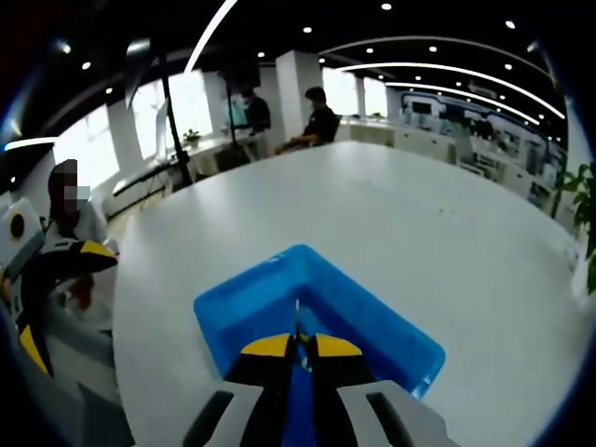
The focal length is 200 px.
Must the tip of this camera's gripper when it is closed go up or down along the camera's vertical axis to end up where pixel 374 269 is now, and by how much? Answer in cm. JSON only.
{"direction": "up", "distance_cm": 2.3}

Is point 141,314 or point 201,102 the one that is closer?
point 141,314

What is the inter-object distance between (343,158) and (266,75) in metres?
4.00

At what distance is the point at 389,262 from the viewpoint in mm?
242

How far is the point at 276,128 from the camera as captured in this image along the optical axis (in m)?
3.71

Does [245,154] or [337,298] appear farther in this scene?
[245,154]

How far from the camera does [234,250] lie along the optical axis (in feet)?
0.95

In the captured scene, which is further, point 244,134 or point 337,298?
point 244,134

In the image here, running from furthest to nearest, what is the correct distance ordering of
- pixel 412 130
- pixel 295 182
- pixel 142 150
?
pixel 142 150, pixel 412 130, pixel 295 182

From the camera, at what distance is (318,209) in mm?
371

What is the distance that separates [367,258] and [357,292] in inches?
4.49

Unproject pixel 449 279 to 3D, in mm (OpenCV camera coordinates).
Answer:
(195, 54, 200)

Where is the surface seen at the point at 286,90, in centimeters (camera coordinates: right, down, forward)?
(-26.1, -279.3, 295.9)

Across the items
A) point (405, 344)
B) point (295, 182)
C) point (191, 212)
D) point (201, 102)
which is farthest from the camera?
point (201, 102)

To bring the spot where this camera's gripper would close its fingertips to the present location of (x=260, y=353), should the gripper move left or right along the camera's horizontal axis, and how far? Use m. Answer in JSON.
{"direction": "left", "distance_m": 0.022}

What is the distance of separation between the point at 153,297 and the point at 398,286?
32.8 centimetres

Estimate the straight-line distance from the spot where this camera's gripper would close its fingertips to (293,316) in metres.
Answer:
0.07

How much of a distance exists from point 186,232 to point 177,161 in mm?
470

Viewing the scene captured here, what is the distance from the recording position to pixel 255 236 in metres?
0.32

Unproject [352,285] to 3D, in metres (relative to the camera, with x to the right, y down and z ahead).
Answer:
(0.042, 0.038, 0.151)

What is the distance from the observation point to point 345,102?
4.05 metres

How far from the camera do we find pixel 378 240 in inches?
11.05

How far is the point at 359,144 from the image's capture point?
0.93 meters

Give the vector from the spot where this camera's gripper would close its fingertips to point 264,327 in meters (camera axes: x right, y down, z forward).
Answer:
(-0.040, 0.026, 0.054)

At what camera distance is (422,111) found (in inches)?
134.24

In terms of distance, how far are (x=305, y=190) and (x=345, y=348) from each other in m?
0.41

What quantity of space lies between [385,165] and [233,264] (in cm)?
58.9
